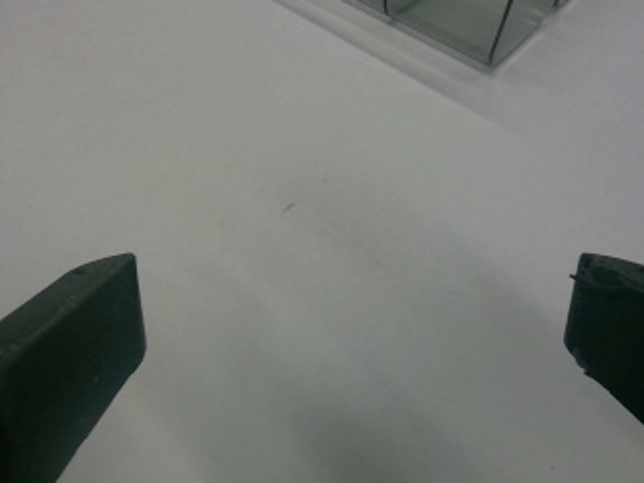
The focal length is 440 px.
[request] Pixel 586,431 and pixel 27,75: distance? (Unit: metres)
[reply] Estimated: 0.292 m.
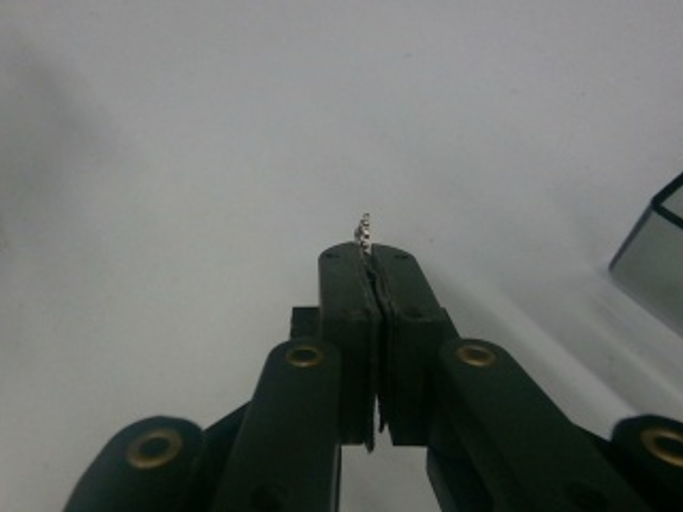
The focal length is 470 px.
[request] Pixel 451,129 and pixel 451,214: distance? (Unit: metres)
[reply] Estimated: 0.037 m.
